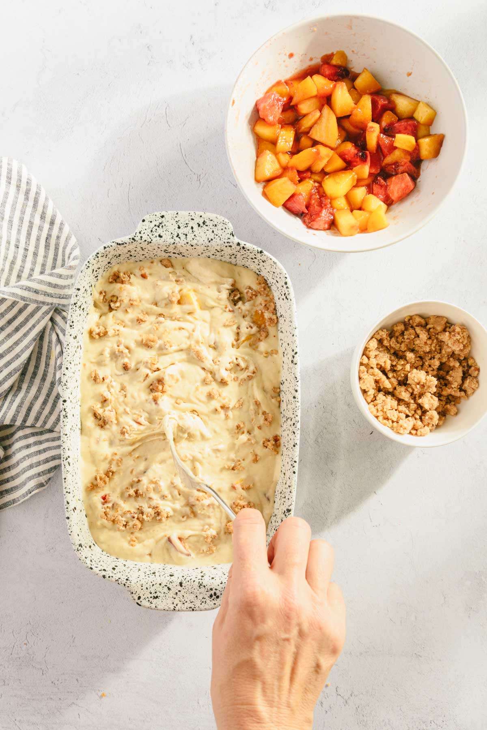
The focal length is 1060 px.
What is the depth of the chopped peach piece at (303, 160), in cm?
90.1
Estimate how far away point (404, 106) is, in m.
0.910
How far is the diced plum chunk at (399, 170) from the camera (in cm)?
90.9
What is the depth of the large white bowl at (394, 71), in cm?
89.4
